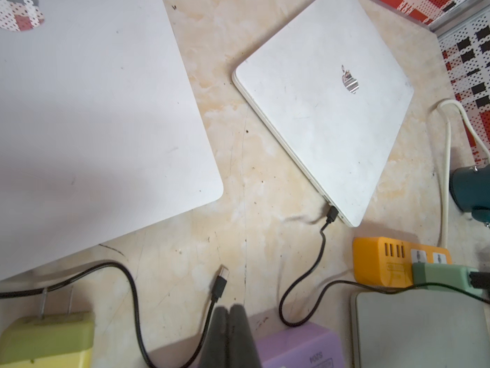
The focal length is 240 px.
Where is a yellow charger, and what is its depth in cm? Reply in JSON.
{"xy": [385, 256], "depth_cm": 25.5}
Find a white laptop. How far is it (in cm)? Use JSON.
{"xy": [327, 57], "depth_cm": 30.4}
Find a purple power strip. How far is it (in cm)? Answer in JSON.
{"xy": [304, 349], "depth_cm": 18.3}
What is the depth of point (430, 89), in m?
0.474
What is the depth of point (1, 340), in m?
0.115
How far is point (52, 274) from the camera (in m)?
0.146
